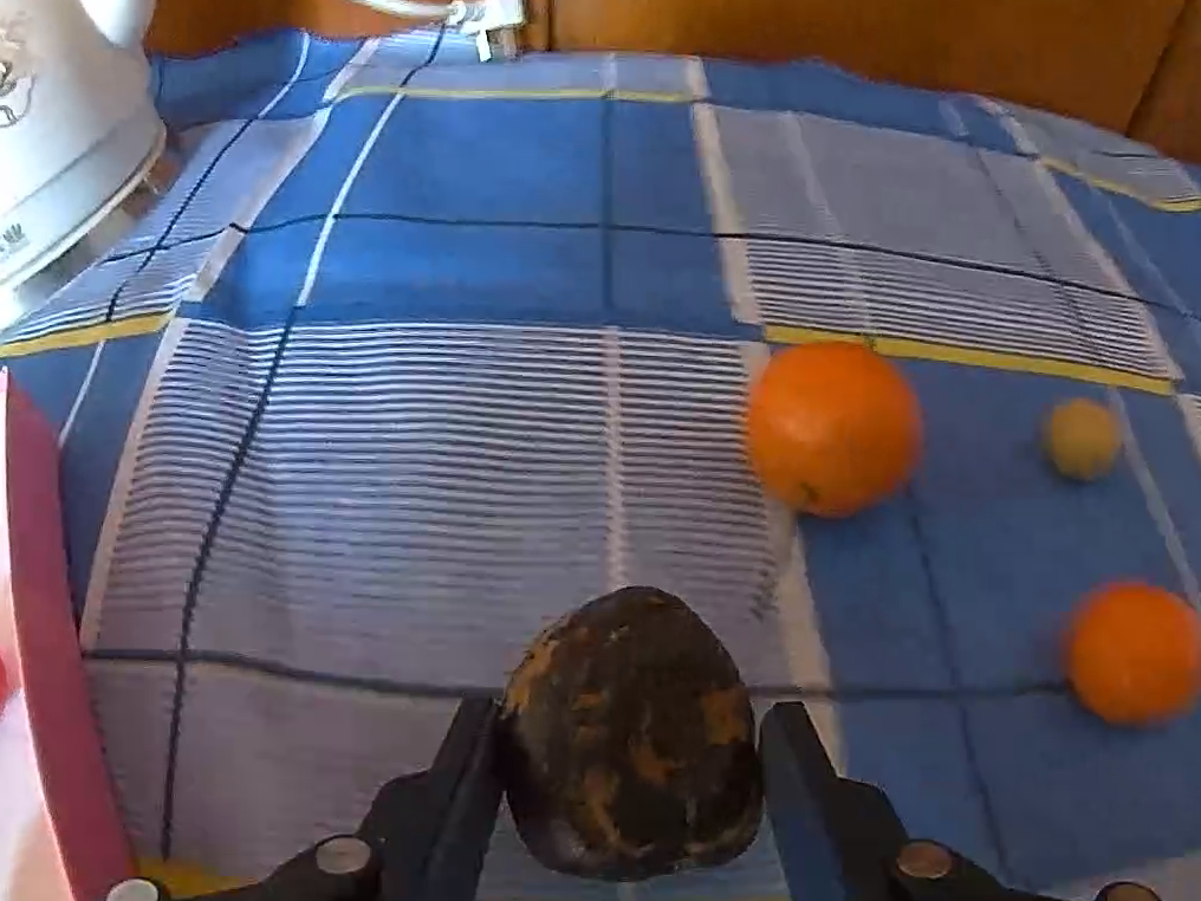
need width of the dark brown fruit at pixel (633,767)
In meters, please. Looks like 0.039 meters.
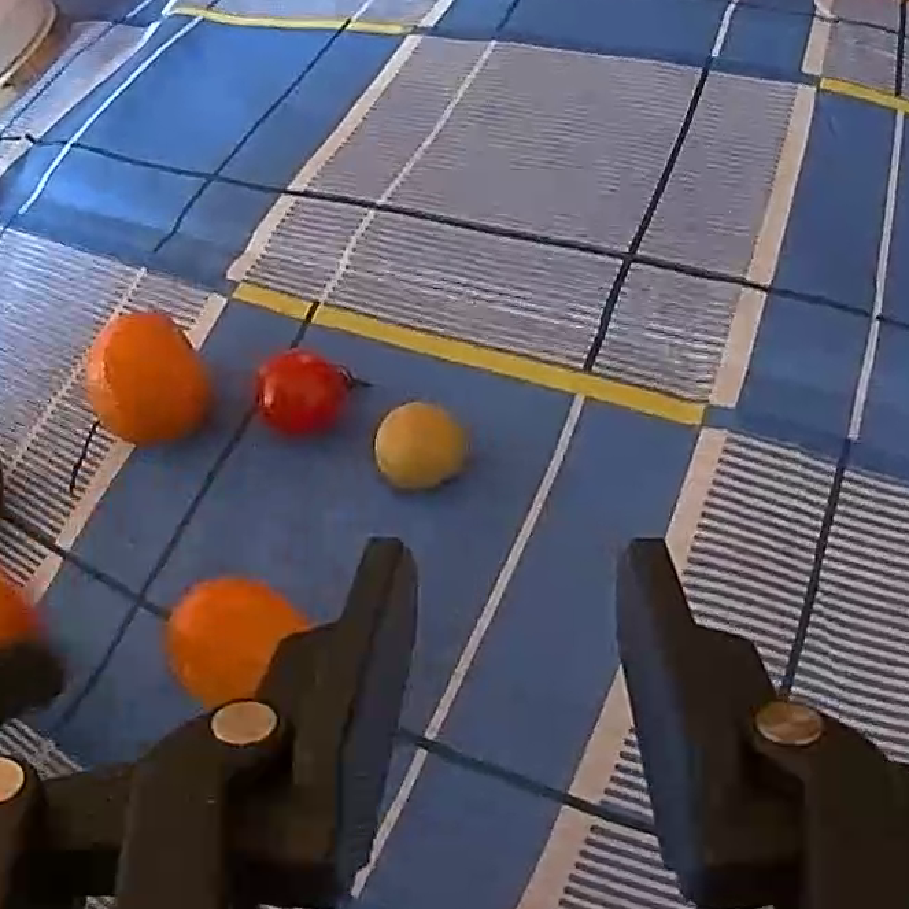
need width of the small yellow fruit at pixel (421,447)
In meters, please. Looks like 0.025 meters.
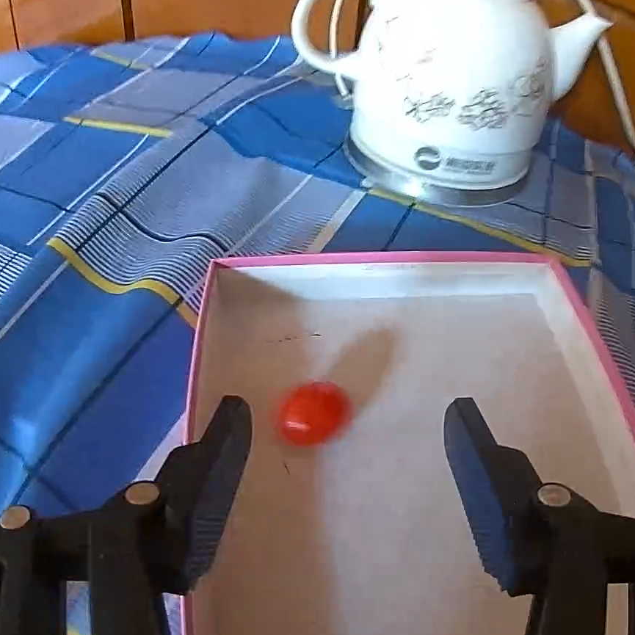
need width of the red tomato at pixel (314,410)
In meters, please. Looks like 0.029 meters.
